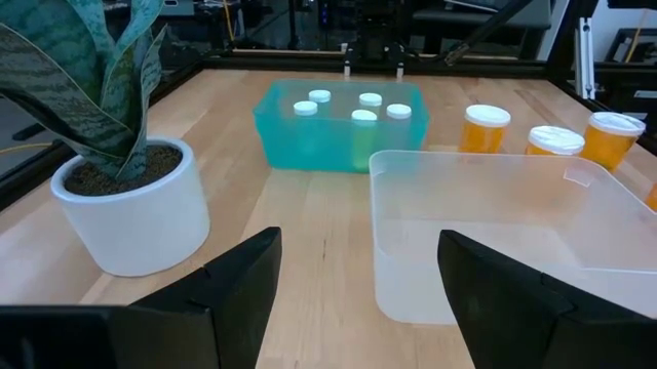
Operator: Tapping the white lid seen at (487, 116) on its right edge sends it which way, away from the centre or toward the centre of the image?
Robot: Toward the centre
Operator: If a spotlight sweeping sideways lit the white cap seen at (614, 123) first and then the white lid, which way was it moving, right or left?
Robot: Left
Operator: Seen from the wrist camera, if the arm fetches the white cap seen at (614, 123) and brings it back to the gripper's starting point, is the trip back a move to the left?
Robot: Yes
